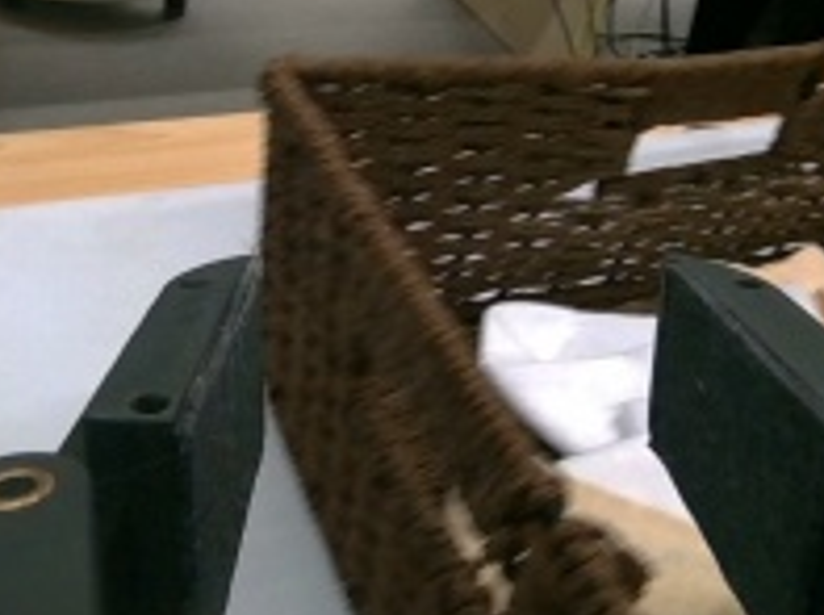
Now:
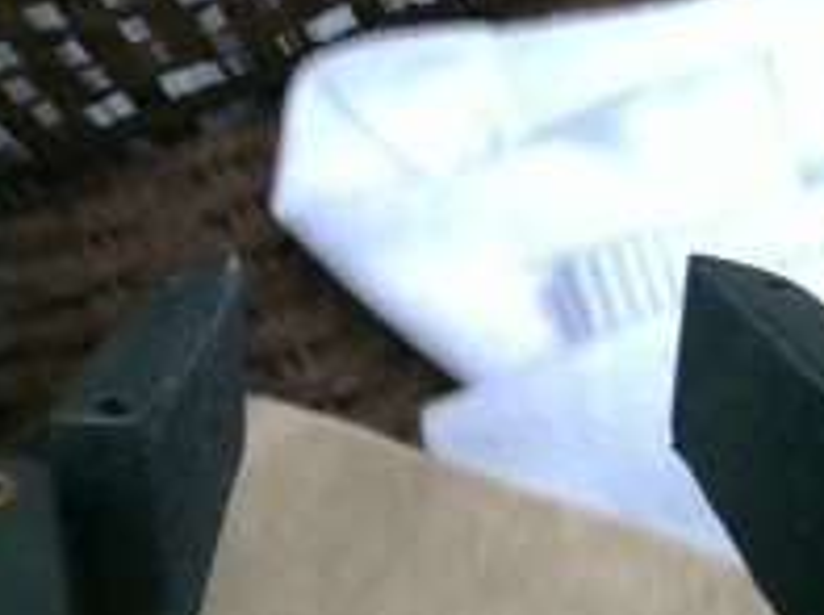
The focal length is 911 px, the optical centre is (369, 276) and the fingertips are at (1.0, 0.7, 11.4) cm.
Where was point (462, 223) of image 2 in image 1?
[570, 383]
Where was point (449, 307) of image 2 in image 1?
[563, 421]
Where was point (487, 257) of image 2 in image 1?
[580, 400]
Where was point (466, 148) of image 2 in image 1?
[564, 354]
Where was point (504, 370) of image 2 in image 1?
[591, 450]
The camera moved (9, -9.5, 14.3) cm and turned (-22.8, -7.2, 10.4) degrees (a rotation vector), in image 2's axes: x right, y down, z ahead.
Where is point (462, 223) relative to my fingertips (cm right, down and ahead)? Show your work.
In image 1: (570, 383)
Lens distortion: small
With the camera's turn undone = (570, 383) rotated by (22.8, 7.2, -10.4) degrees = (689, -42)
Shift in y = -42 - 223 = -265 px
Pixels from centre = -42 - 276 = -318 px
Depth = (focal length * move down - pixels from centre * move ahead) / shift = (911 * (-9.5) - (-318) * 14.3) / (-265) = (-8654.5 - (-4547.4)) / (-265) = -4107.1 / (-265) = 15.5 cm
Right of the camera = (x - centre x) * depth / focal length = (462 - 369) * 15.5 / 911 = 1.6 cm
Down from the camera = (y - centre y) * depth / focal length = (223 - 276) * 15.5 / 911 = -0.9 cm
Offset = (right, down, depth) - fingertips = (1.6, -0.9, 15.5) - (1.0, 0.7, 11.4) = (0.6, -1.6, 4.1) cm
Would closing now pinch that exact spot? no
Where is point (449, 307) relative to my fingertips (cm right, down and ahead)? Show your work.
In image 1: (563, 421)
Lens distortion: small
With the camera's turn undone = (563, 421) rotated by (22.8, 7.2, -10.4) degrees = (684, 1)
Shift in y = 1 - 307 = -306 px
Pixels from centre = 1 - 276 = -275 px
Depth = (focal length * move down - pixels from centre * move ahead) / shift = (911 * (-9.5) - (-275) * 14.3) / (-306) = (-8654.5 - (-3932.5)) / (-306) = -4722 / (-306) = 15.4 cm
Right of the camera = (x - centre x) * depth / focal length = (449 - 369) * 15.4 / 911 = 1.4 cm
Down from the camera = (y - centre y) * depth / focal length = (307 - 276) * 15.4 / 911 = 0.5 cm
Offset = (right, down, depth) - fingertips = (1.4, 0.5, 15.4) - (1.0, 0.7, 11.4) = (0.4, -0.2, 4.0) cm
Would closing now pinch that exact spot? no
